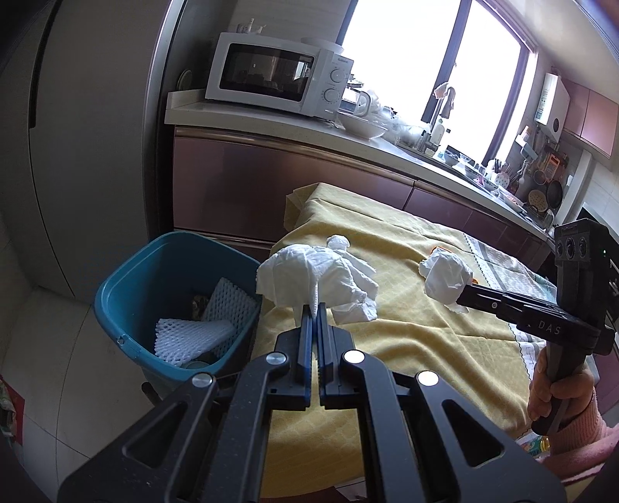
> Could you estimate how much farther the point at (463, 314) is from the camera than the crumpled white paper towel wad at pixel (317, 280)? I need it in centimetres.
Along the optical axis, the point at (463, 314) is offset behind the crumpled white paper towel wad at pixel (317, 280) by 14cm.
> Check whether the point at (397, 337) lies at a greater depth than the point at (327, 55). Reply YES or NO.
NO
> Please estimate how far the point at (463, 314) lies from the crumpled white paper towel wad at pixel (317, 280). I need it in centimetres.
In the real scene, the point at (463, 314) and the crumpled white paper towel wad at pixel (317, 280) are separated by 26cm, point to point.
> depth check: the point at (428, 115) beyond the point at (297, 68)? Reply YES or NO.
YES
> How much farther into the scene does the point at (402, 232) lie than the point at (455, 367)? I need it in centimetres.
Relative to the camera, the point at (402, 232) is deeper than the point at (455, 367) by 21cm.
